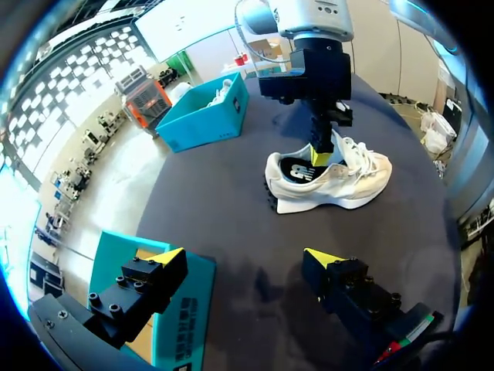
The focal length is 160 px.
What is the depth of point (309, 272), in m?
0.087
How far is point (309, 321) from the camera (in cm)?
19.8
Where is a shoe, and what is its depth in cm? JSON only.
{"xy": [356, 175], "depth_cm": 24.4}
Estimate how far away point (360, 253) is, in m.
0.232
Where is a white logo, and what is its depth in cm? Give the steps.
Position in the image: (299, 171)
Opposite edges: (291, 169), (312, 175)
Span in pixels = √((312 − 291)² + (175 − 169)²) = 22 px
Real span ≈ 4.0 cm
Distance = focal length × real span / span in pixels = 160 × 4.0 / 22 = 29.1 cm
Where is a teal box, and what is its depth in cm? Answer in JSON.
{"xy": [191, 125], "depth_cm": 51.3}
